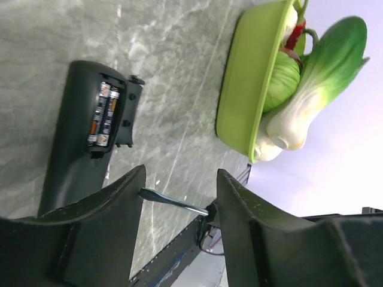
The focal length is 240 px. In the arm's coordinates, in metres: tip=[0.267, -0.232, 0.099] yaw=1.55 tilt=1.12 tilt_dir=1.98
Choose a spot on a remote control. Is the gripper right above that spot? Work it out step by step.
Remote control: at (75, 161)
Going straight down, the gripper lands at: (103, 146)
Offset right in the picture ≈ -0.023 m
Offset up in the picture ≈ -0.001 m
Picture right, in the arm's axes = (cos(yaw), sin(yaw)) = (cos(1.55), sin(1.55)) = (0.021, 1.000)
Picture up, in the arm's axes = (-sin(yaw), cos(yaw)) = (-1.000, 0.021)
Move = offset right * picture right + offset up * picture up = -0.023 * (0.021, 1.000) + (-0.001) * (-1.000, 0.021) = (0.001, -0.023) m
New position = tip + move = (0.267, -0.232) + (0.001, -0.023) = (0.268, -0.255) m
Distance to move = sqrt(0.001^2 + (-0.023)^2) = 0.023 m
Lined up (within 0.02 m)? 0.023 >= 0.02, so no
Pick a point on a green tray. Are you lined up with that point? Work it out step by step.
Green tray: at (236, 90)
Going straight down, the gripper lands at: (103, 146)
Offset right in the picture ≈ 0.248 m
Offset up in the picture ≈ -0.013 m, after correcting for the viewing angle (in raw pixels, the point is above the landing spot)
Picture right, in the arm's axes = (cos(yaw), sin(yaw)) = (cos(1.55), sin(1.55)) = (0.021, 1.000)
Picture up, in the arm's axes = (-sin(yaw), cos(yaw)) = (-1.000, 0.021)
Move = offset right * picture right + offset up * picture up = 0.248 * (0.021, 1.000) + (-0.013) * (-1.000, 0.021) = (0.018, 0.248) m
New position = tip + move = (0.267, -0.232) + (0.018, 0.248) = (0.285, 0.016) m
Distance to move = sqrt(0.018^2 + 0.248^2) = 0.249 m
Lined up (within 0.02 m)? 0.249 >= 0.02, so no
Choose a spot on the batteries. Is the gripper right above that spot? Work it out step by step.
Batteries: at (100, 113)
Going straight down, the gripper lands at: (103, 146)
Offset right in the picture ≈ 0.002 m
Offset up in the picture ≈ 0.026 m
Picture right, in the arm's axes = (cos(yaw), sin(yaw)) = (cos(1.55), sin(1.55)) = (0.021, 1.000)
Picture up, in the arm's axes = (-sin(yaw), cos(yaw)) = (-1.000, 0.021)
Move = offset right * picture right + offset up * picture up = 0.002 * (0.021, 1.000) + 0.026 * (-1.000, 0.021) = (-0.026, 0.003) m
New position = tip + move = (0.267, -0.232) + (-0.026, 0.003) = (0.241, -0.229) m
Distance to move = sqrt((-0.026)^2 + 0.003^2) = 0.026 m
Lined up (within 0.02 m)? 0.026 >= 0.02, so no
